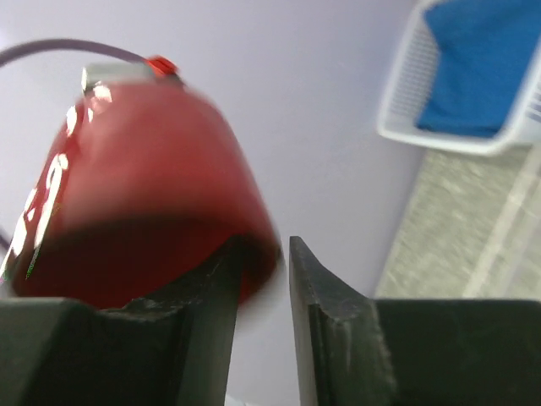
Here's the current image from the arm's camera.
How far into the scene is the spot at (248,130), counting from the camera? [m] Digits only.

0.67

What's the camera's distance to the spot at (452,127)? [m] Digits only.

0.54

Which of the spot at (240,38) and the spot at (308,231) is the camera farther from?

spot at (308,231)

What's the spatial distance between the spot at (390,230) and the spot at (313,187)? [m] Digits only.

0.21

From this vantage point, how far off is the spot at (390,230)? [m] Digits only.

0.77

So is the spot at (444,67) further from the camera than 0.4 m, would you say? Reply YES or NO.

YES

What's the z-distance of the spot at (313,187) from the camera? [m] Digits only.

0.72

